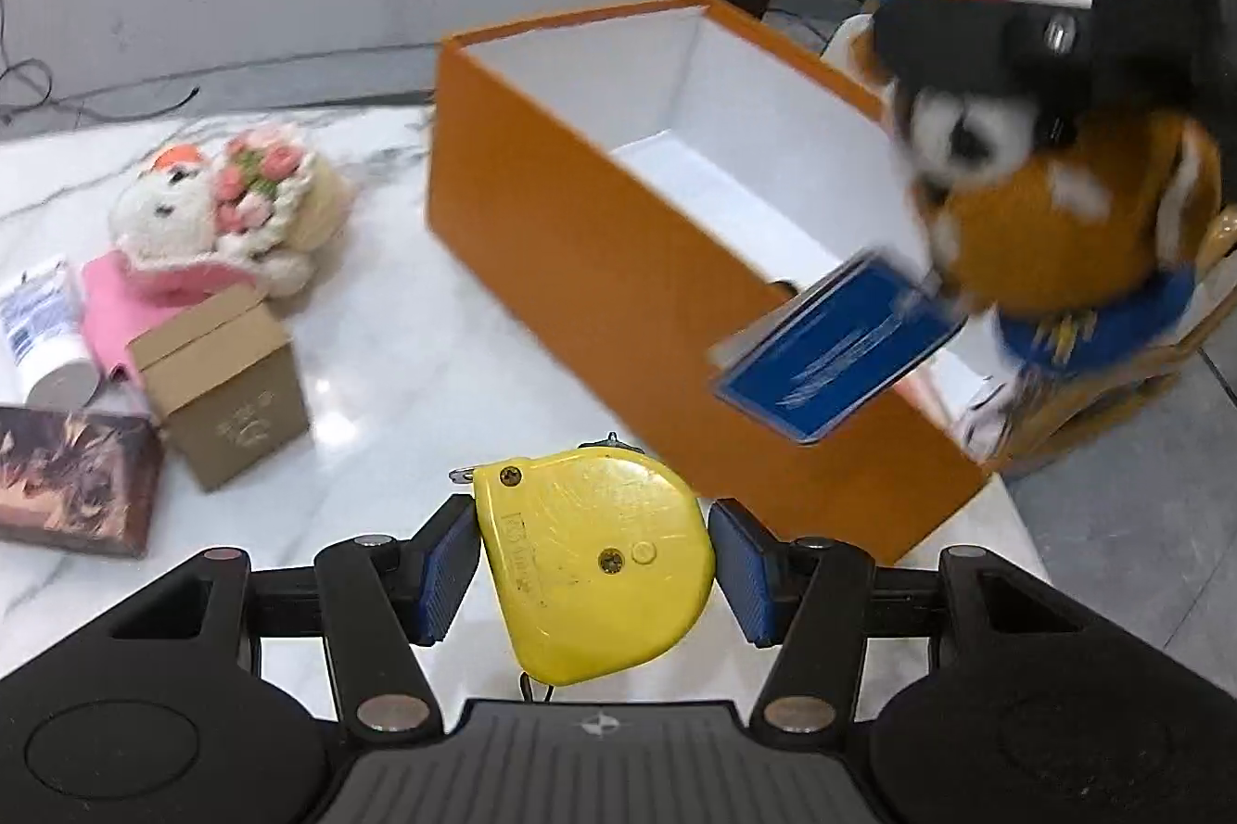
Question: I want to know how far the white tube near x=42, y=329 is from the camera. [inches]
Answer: 9.4

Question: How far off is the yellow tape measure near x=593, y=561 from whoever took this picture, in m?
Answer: 0.118

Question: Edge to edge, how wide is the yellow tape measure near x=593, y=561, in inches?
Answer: 1.5

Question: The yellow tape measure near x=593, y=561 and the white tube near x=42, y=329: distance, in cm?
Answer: 28.3

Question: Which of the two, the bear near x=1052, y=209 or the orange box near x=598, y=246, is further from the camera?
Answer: orange box

